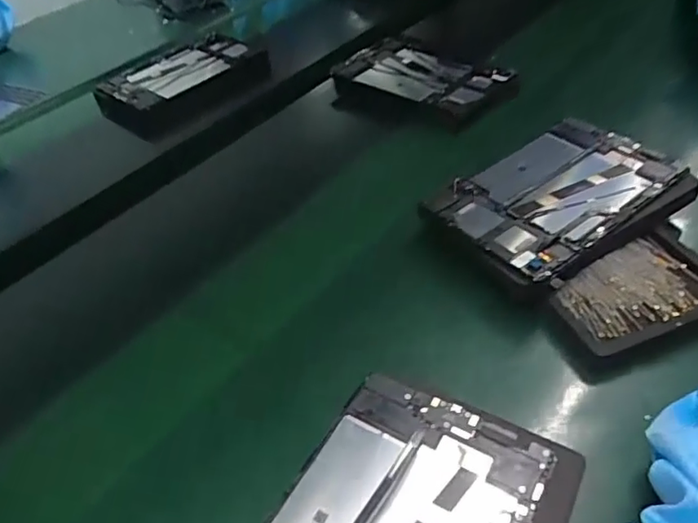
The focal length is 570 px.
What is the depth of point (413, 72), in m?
0.845
